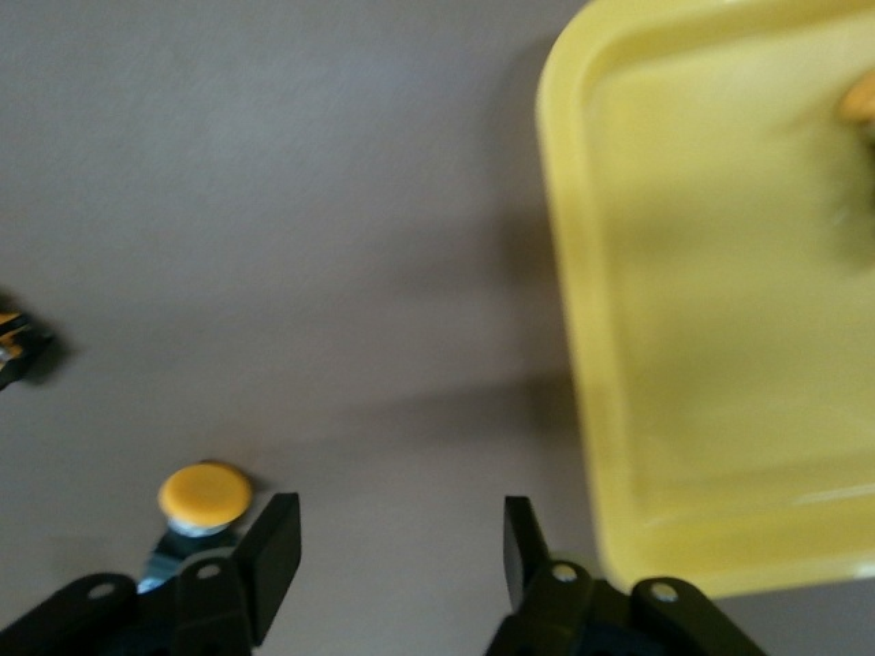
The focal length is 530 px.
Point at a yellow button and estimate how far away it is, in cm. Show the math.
Position in the image: (208, 492)
Edges: (159, 495), (250, 495)
Size in the image = 250 - 159 = 91 px
Real size ≈ 4.0 cm
Depth = focal length * real size / size in the image = 530 * 4.0 / 91 = 23.3 cm
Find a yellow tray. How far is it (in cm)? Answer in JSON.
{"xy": [712, 187], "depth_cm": 22.4}
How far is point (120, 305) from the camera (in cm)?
24.5
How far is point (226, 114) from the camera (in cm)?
21.9
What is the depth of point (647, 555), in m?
0.255
